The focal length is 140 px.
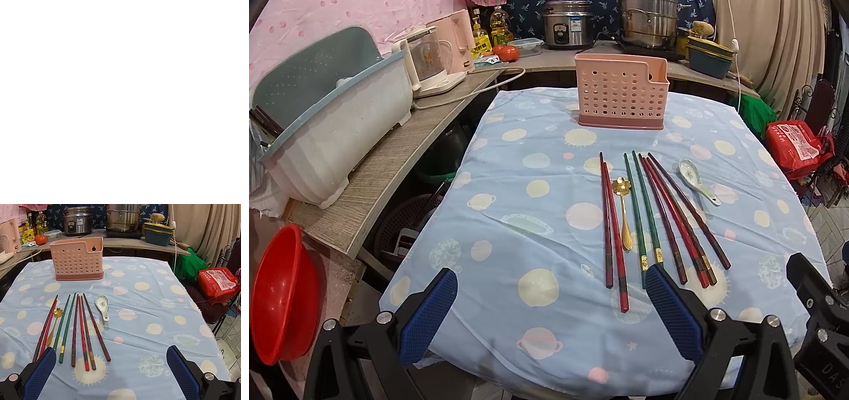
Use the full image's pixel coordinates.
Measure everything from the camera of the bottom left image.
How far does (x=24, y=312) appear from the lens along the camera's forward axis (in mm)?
338

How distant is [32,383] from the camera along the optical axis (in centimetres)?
6.1

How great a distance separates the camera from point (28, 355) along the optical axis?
233 millimetres

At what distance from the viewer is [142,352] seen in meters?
0.267

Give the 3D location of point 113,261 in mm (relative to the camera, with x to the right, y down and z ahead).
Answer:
(-29, -193, 636)

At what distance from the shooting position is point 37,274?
0.530 meters

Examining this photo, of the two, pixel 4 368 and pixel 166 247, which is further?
pixel 166 247

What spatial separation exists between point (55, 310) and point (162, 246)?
83.2 centimetres

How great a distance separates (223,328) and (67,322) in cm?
151.4

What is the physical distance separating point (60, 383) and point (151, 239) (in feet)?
3.120

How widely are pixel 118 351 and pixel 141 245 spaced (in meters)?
0.747

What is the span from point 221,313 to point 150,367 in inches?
37.62

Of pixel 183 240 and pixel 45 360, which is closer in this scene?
pixel 45 360

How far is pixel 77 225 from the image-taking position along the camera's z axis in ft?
3.090

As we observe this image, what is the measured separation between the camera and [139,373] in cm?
22.9

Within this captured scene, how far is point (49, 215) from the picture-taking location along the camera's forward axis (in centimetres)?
108.7

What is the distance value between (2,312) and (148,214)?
133.9cm

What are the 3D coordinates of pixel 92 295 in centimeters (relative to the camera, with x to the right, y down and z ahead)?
(-8.6, -2.1, 41.4)

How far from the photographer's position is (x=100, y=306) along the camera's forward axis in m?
0.369

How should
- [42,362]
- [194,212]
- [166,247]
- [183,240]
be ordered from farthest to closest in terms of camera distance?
[183,240]
[194,212]
[166,247]
[42,362]

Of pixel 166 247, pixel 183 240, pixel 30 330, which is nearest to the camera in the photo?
pixel 30 330

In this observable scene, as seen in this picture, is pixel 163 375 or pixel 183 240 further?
pixel 183 240

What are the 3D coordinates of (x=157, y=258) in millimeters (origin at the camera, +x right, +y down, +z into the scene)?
(284, -331, 970)
